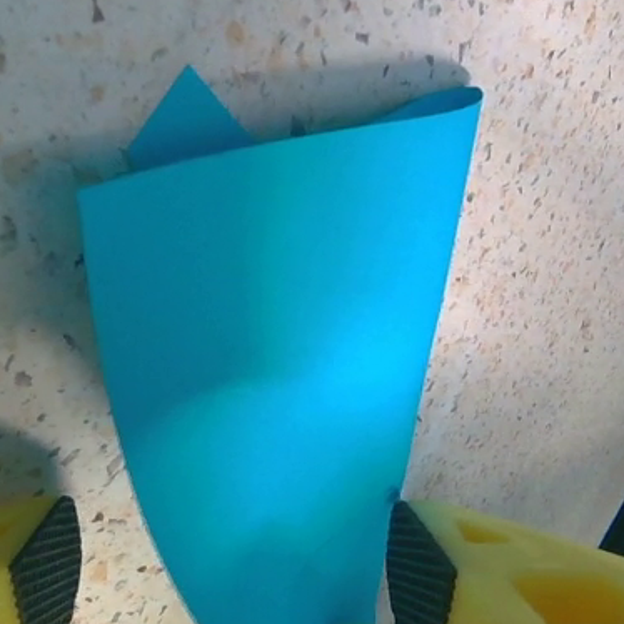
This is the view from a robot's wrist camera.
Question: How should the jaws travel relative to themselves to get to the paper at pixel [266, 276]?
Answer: Expressed in the hand's own frame, the displacement to the paper at pixel [266, 276] is 0.5 cm to the right, 2.9 cm up and 2.4 cm forward.

